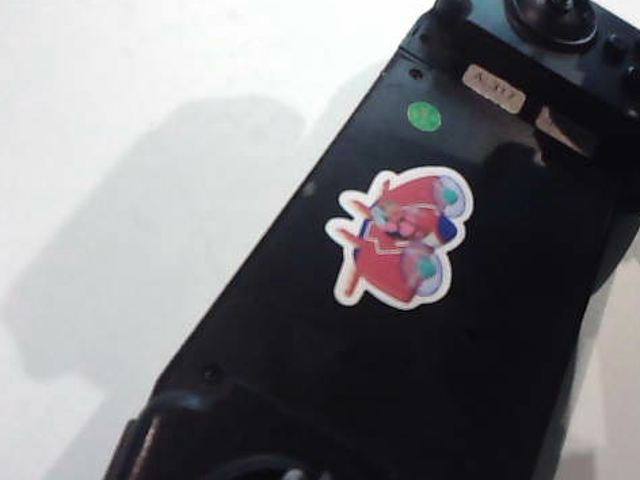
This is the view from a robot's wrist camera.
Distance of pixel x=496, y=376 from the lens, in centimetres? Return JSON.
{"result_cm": 14}
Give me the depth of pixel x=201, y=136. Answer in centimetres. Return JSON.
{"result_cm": 18}
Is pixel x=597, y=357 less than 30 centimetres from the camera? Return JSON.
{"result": true}
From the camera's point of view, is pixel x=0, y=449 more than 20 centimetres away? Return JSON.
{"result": false}
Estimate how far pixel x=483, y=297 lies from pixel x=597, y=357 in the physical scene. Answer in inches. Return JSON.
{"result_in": 3}
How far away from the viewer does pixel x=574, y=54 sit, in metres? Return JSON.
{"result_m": 0.18}
